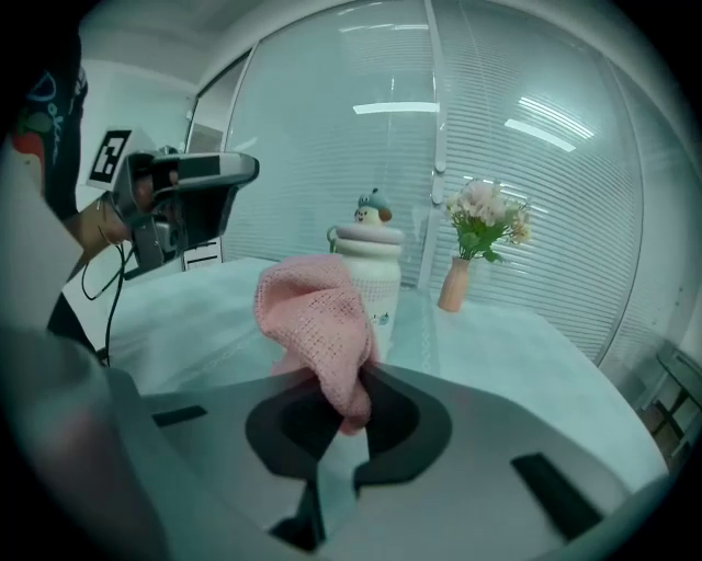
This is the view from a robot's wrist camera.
pixel column 253, row 366-pixel column 500, row 347 closer to camera = Pixel column 253, row 366.
pixel column 386, row 255 depth (from camera) = 13.9 cm.
more distant: pixel column 351, row 255 or pixel column 323, row 380 = Pixel column 351, row 255.
pixel column 392, row 299 distance from lens = 15.5 cm.
lens-to-pixel column 383, row 343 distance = 17.1 cm.
pixel column 351, row 255 distance from pixel column 383, row 343 = 10.1 cm.
